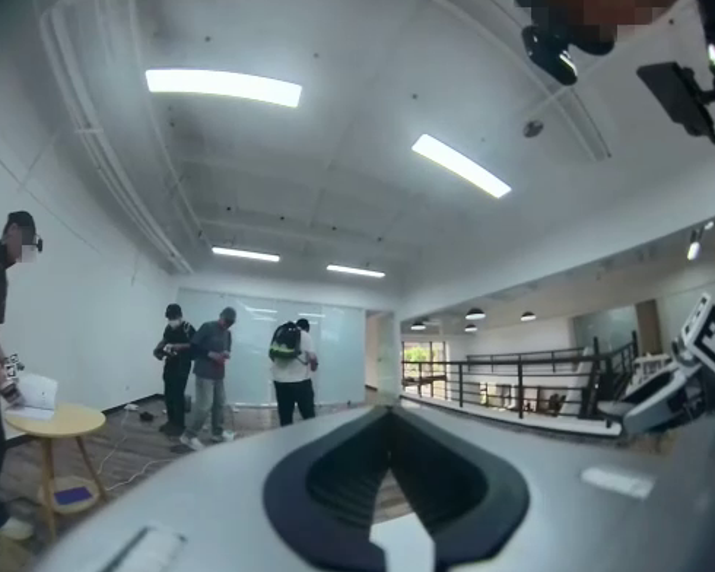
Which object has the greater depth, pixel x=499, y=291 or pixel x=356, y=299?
pixel x=356, y=299

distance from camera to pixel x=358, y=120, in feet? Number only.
6.7

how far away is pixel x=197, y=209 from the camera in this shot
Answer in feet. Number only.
10.9

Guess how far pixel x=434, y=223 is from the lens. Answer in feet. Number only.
12.5

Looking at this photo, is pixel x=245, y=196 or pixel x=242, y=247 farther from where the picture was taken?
pixel x=242, y=247

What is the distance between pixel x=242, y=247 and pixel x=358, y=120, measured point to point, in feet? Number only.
11.1

